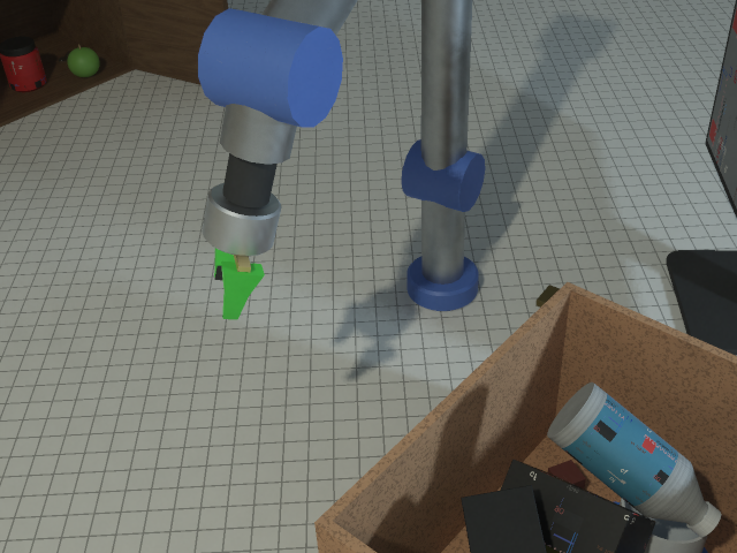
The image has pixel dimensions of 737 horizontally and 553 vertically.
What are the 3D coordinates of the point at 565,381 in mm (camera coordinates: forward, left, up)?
(1052, -229, -122)

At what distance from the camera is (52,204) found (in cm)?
155.1

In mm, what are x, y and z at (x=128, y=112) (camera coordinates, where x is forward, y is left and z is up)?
(1800, 476, 325)

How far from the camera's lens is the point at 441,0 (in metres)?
1.030

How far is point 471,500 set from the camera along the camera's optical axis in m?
0.809

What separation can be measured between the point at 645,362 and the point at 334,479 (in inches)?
14.91

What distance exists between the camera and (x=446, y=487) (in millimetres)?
918

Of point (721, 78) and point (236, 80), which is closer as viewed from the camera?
point (236, 80)

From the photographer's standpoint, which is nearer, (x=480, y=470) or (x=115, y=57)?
(x=480, y=470)

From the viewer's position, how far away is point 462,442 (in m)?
0.905

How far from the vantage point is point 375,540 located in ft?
2.746

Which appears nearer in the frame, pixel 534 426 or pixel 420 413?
pixel 534 426

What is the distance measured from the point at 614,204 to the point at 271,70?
932 millimetres

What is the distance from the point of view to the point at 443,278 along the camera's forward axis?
1.275 meters

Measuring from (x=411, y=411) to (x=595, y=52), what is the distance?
1.093m

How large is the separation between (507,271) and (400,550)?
22.40 inches

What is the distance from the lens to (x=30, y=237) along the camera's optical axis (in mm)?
1477

